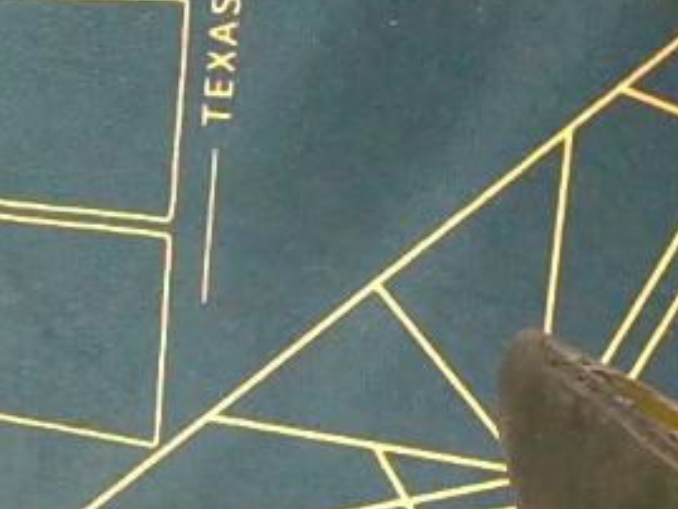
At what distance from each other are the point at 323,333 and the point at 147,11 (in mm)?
97

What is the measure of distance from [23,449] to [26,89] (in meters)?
0.104

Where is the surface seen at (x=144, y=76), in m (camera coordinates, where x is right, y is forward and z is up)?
(-0.053, 0.288, 0.048)

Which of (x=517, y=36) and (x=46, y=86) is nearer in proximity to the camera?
(x=517, y=36)

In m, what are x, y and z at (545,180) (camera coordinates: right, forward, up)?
(0.048, 0.269, 0.018)

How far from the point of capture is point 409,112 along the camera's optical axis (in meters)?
0.274

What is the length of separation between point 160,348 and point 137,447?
0.096ft

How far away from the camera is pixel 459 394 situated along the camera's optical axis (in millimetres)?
280

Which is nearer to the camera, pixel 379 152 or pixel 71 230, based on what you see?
pixel 379 152

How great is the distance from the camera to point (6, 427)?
1.017ft

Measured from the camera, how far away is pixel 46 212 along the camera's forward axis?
29.9cm

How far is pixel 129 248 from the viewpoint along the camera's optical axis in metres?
0.295

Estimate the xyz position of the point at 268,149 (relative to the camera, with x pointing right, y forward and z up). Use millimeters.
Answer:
(-19, 283, 27)

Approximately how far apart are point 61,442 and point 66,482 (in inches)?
0.47

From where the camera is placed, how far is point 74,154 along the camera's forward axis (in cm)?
29.5

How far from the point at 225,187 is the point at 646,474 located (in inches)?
7.64

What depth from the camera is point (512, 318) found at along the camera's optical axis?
10.80 inches

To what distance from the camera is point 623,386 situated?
124mm

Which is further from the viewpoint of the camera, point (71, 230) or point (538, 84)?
point (71, 230)

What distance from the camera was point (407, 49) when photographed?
27.2cm

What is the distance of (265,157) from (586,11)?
0.085 m
